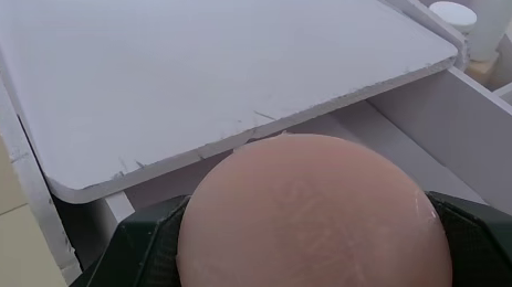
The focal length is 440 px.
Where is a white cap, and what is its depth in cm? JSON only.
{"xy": [457, 14], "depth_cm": 20.4}
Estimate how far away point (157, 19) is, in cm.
16.2
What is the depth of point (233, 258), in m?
0.08
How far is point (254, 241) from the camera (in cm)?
8.2
